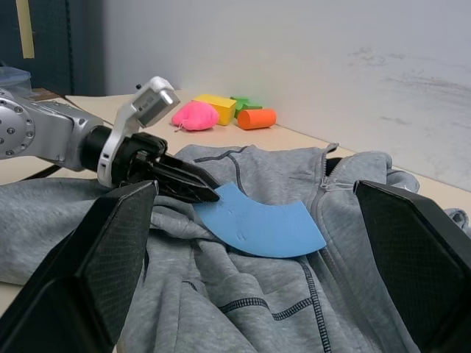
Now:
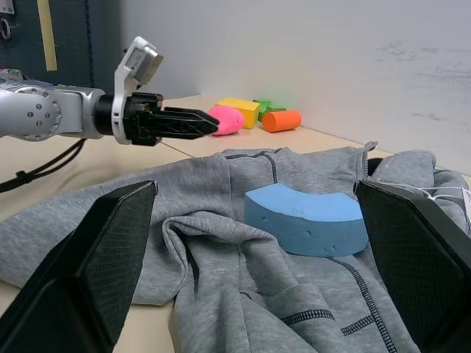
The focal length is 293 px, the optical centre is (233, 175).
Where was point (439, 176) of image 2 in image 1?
[392, 176]
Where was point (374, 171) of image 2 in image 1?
[331, 172]
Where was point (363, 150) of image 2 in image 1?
[324, 151]
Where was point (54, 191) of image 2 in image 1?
[16, 181]
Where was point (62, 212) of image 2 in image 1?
[14, 201]
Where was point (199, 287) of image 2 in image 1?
[146, 276]
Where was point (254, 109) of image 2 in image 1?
[229, 107]
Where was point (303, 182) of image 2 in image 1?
[265, 178]
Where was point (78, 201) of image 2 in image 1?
[34, 192]
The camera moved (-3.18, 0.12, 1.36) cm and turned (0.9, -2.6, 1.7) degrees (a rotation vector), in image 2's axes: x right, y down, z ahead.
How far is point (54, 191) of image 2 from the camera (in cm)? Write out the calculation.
In image 1: (16, 181)
Lens distortion: small
Without the rotation = (16, 181) rotated by (-0.9, 2.6, -1.7) degrees = (36, 191)
Parallax in x = 36 - 54 = -18 px
Pixels from centre = 36 - 233 = -197 px
Depth = (focal length × move right - pixels from centre × move ahead) / parallax = (293 × (-3.18) - (-197) × 1.36) / (-18) = (-931.74 - (-267.92)) / (-18) = -663.82 / (-18) = 36.9 cm
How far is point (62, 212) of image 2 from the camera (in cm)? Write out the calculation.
In image 1: (14, 201)
Lens distortion: small
Without the rotation = (14, 201) rotated by (-0.9, 2.6, -1.7) degrees = (35, 211)
Parallax in x = 35 - 62 = -27 px
Pixels from centre = 35 - 233 = -198 px
Depth = (focal length × move right - pixels from centre × move ahead) / parallax = (293 × (-3.18) - (-198) × 1.36) / (-27) = (-931.74 - (-269.28)) / (-27) = -662.46 / (-27) = 24.5 cm
